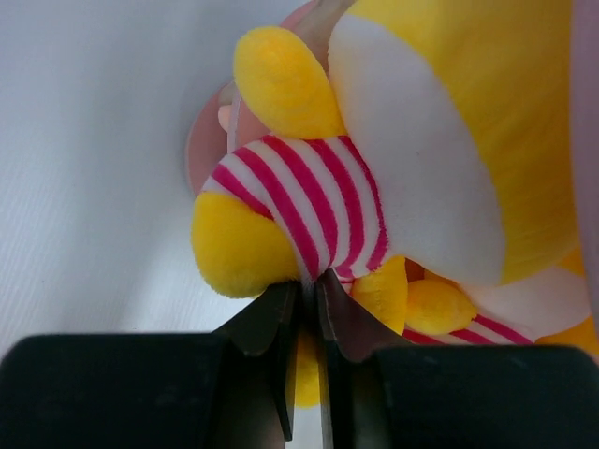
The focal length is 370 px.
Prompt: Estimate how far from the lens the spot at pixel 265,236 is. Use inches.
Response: Its depth is about 4.5 in.

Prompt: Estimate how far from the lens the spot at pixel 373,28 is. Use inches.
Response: Its depth is about 4.2 in.

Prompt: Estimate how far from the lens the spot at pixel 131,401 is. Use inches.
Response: Its depth is about 1.2 in.

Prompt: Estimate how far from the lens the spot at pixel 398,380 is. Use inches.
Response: Its depth is about 1.3 in.

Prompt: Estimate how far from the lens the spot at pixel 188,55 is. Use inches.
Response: Its depth is about 13.6 in.

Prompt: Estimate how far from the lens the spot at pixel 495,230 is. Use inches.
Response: Its depth is about 4.2 in.

